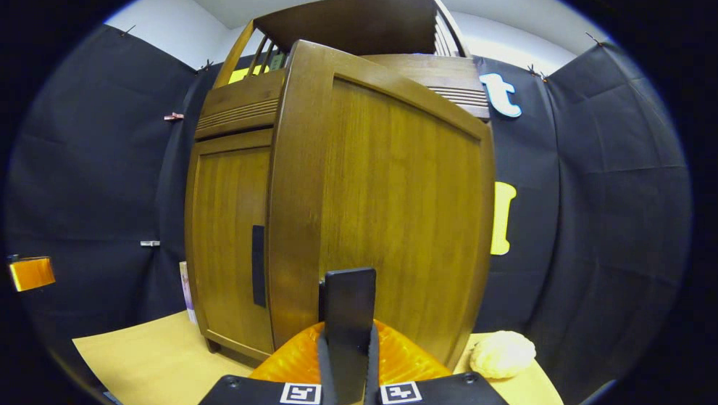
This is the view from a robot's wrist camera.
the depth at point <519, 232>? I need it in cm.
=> 76.0
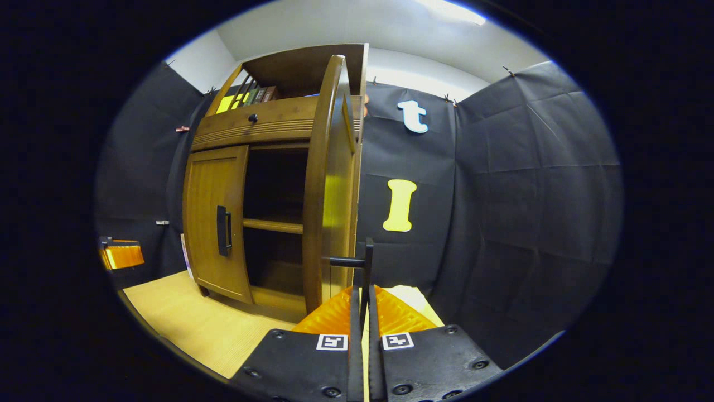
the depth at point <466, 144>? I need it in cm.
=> 85.6
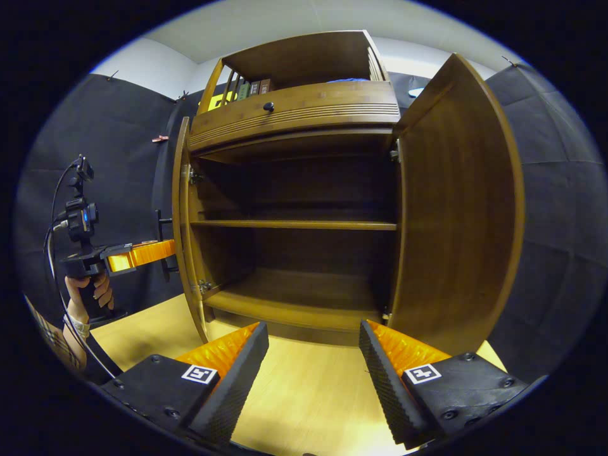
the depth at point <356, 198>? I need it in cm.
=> 65.0
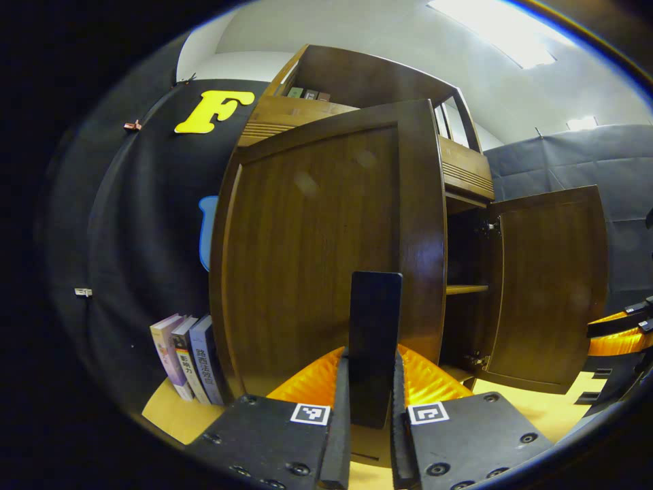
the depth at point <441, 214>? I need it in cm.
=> 13.7
